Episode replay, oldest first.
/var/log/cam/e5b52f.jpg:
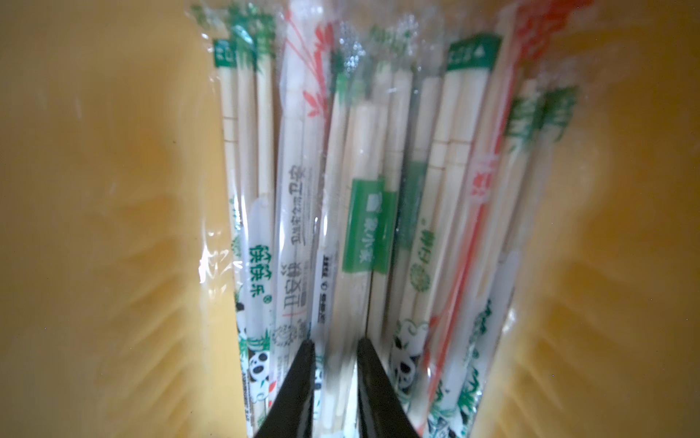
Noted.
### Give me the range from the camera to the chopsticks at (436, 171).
approx. 6.7 centimeters

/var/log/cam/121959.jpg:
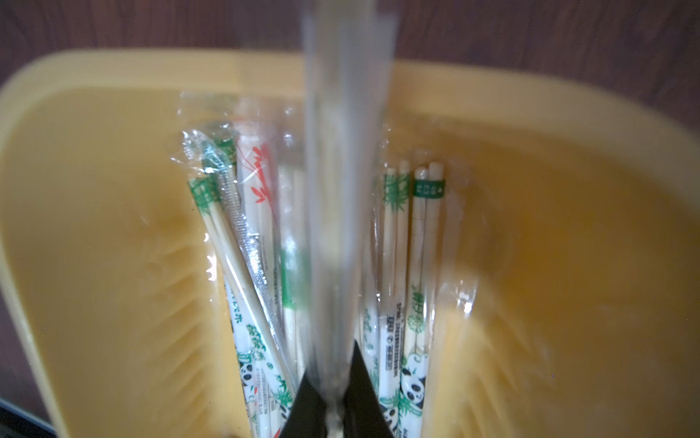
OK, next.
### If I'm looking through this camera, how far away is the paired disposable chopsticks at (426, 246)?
approx. 10.3 centimeters

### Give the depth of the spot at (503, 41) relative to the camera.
approx. 7.9 centimeters

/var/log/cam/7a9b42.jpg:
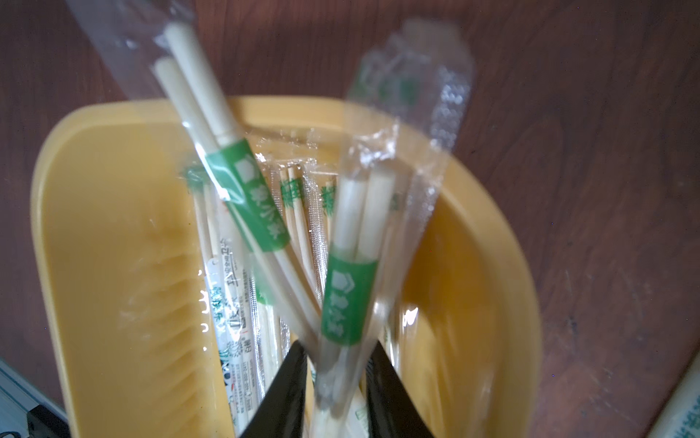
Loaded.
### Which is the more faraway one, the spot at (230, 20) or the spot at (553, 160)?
the spot at (230, 20)

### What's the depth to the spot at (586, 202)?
approx. 8.8 centimeters

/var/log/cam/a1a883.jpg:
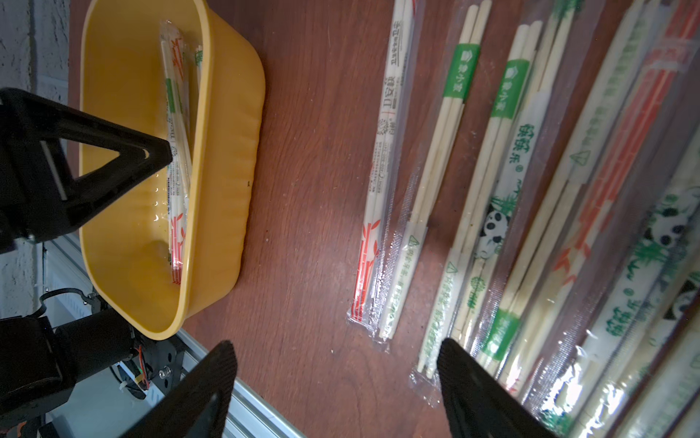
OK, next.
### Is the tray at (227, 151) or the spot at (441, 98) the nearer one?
the spot at (441, 98)

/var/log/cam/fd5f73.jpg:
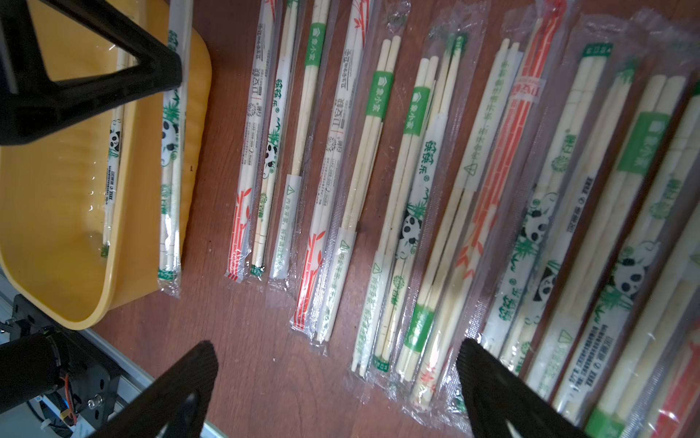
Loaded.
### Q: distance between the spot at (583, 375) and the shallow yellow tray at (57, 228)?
approx. 43.0 centimeters

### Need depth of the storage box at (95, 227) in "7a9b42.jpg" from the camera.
approx. 10.2 centimeters

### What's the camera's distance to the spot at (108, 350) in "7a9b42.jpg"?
approx. 11.4 centimeters

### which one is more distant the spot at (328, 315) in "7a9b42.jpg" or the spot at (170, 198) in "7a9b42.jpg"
the spot at (170, 198) in "7a9b42.jpg"

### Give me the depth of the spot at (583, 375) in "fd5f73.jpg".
approx. 12.6 centimeters

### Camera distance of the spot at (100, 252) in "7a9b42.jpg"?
approx. 10.6 centimeters

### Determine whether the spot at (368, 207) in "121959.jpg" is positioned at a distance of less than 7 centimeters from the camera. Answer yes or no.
no

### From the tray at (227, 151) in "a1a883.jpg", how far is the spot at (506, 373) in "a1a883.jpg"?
approx. 22.0 centimeters

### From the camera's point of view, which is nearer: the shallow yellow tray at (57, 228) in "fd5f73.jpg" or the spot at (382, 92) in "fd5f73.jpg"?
the spot at (382, 92) in "fd5f73.jpg"

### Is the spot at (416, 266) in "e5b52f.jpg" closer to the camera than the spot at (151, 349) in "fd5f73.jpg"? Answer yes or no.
yes

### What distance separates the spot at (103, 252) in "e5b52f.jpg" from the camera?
approx. 6.8 centimeters

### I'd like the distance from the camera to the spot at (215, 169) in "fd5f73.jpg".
approx. 20.6 centimeters

